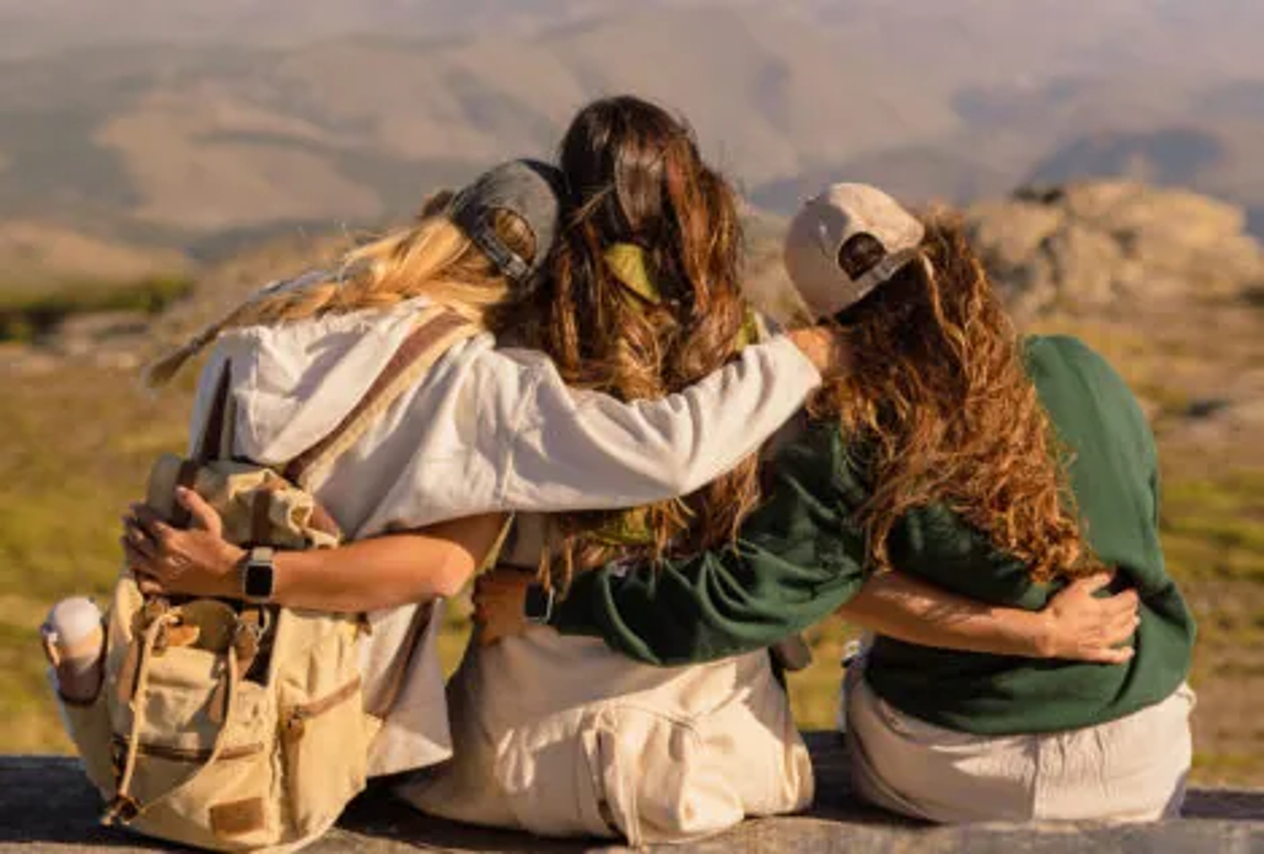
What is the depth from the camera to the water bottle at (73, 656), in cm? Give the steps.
Edge pixels: (71, 596), (74, 703)
Physical span across the line of sight ≈ 24.2 cm
Span in pixels = √((74 - 71)² + (703 - 596)²) = 107 px
Focal length ≈ 1740 px
Depth = focal length · physical span / span in pixels = 1740 · 24.2 / 107 = 393.5 cm
